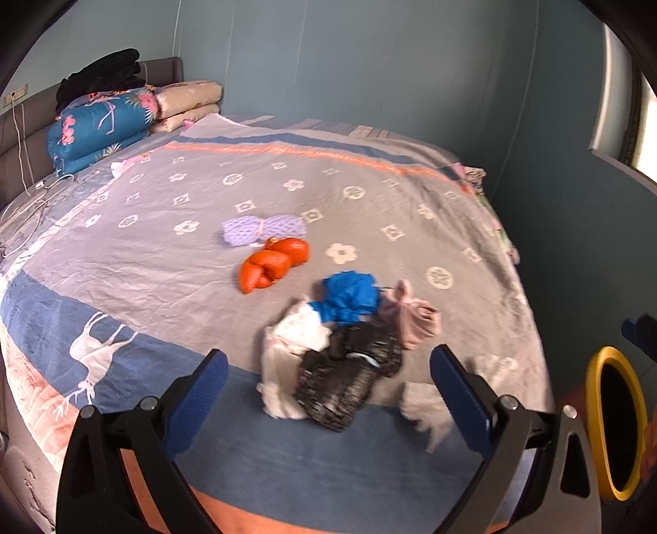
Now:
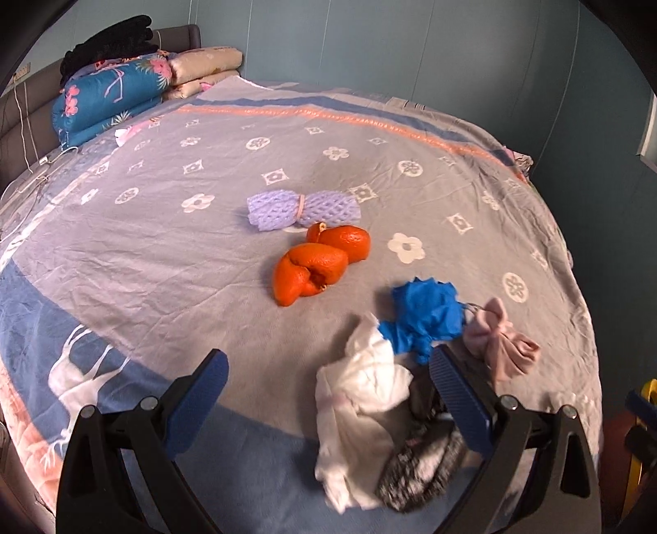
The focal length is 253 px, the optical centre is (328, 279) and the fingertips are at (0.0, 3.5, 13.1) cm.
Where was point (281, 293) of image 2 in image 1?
[244, 284]
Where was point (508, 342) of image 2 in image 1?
[410, 309]
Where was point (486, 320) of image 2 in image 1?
[394, 296]
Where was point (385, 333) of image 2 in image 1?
[315, 308]
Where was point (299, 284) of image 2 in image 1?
[256, 277]
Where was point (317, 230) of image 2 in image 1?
[270, 242]
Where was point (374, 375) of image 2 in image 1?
[301, 329]
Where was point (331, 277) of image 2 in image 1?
[278, 272]
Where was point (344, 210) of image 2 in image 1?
[292, 228]
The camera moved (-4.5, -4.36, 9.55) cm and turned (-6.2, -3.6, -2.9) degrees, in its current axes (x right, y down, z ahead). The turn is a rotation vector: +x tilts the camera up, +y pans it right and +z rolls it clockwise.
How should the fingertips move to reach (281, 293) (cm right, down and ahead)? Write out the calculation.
In image 1: (244, 284)
Lens distortion: small
With the camera's turn undone = (244, 284) rotated by (6.2, 3.6, 2.9) degrees = (262, 253)
Disparity in y = 253 - 293 = -40 px
Pixels from centre = 253 - 279 = -26 px
Depth = (focal length · move down - pixels from centre · move ahead) / disparity = (253 · (-4.36) - (-26) · 9.55) / (-40) = (-1103.08 - (-248.3)) / (-40) = -854.78 / (-40) = 21.4 cm
Right of the camera = (x - centre x) · depth / focal length = (281 - 328) · 21.4 / 253 = -4.0 cm
Down from the camera = (y - centre y) · depth / focal length = (293 - 279) · 21.4 / 253 = 1.2 cm
Offset = (right, down, depth) - fingertips = (-4.0, 1.2, 21.4) - (0.0, 3.5, 13.1) = (-4.0, -2.3, 8.3) cm
Between the fingers? no
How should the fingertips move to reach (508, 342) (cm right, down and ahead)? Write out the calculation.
In image 1: (410, 309)
Lens distortion: too large to triangulate
Depth ≈ 16.8 cm
Right of the camera ≈ 15.1 cm
Down from the camera ≈ 5.3 cm
Offset = (right, down, depth) - fingertips = (15.1, 5.3, 16.8) - (0.0, 3.5, 13.1) = (15.1, 1.8, 3.7) cm
Between the fingers? no
